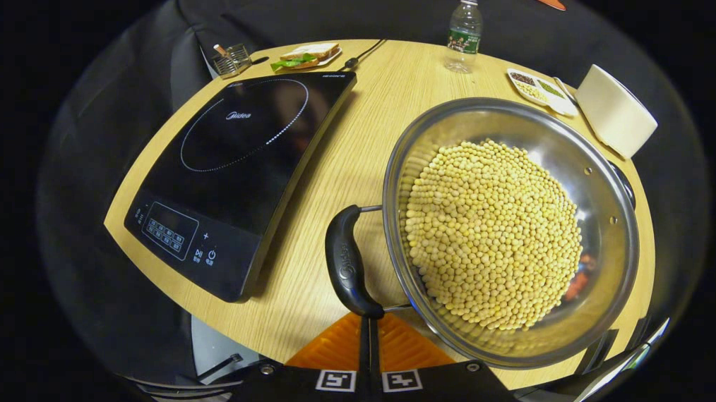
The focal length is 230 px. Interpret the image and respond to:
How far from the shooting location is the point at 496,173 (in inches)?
8.30

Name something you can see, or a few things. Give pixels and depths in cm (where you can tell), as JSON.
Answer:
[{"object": "induction cooktop", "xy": [238, 179], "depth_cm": 19.8}, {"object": "pot", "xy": [513, 232], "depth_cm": 17.8}, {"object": "sandwich", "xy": [308, 56], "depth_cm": 36.8}, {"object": "white tub", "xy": [616, 119]}, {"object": "small divided dish", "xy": [541, 87]}, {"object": "wooden desk", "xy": [365, 116], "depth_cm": 29.6}]

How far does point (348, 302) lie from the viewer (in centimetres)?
11.7

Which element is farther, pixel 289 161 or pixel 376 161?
pixel 376 161

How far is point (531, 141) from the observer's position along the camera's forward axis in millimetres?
205

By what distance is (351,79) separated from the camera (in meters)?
0.268

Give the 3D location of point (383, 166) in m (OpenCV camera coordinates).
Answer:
(0.029, -0.044, 0.249)

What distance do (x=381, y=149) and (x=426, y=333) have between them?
0.226m

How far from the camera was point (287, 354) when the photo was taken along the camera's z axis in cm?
15.6

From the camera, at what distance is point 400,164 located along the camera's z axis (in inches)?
6.40

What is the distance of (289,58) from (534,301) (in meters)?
0.601

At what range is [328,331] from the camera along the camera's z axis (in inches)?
3.97

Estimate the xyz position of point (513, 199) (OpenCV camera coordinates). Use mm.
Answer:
(161, -4, 195)

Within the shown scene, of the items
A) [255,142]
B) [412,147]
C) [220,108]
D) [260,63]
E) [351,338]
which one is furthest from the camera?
[260,63]

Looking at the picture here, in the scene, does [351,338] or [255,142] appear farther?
[255,142]

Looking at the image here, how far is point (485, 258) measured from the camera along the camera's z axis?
170mm

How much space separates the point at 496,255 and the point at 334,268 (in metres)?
0.145

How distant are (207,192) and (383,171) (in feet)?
0.624
